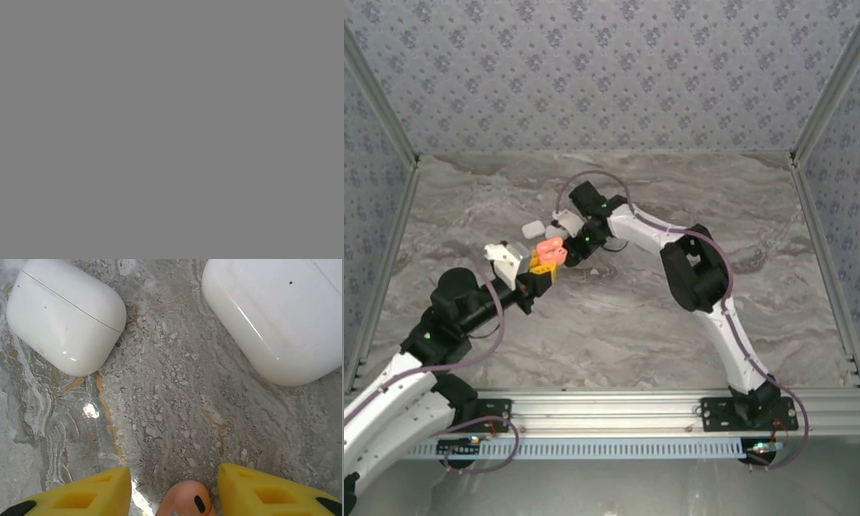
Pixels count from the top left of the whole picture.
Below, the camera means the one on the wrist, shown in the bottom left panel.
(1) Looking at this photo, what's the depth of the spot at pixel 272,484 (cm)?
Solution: roughly 7.1 cm
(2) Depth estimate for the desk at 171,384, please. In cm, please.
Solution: roughly 10.2 cm
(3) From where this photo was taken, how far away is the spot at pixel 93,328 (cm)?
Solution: roughly 9.3 cm
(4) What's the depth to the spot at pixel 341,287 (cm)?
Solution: roughly 6.6 cm
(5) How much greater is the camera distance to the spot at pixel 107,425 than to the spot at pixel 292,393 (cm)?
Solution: roughly 2.4 cm
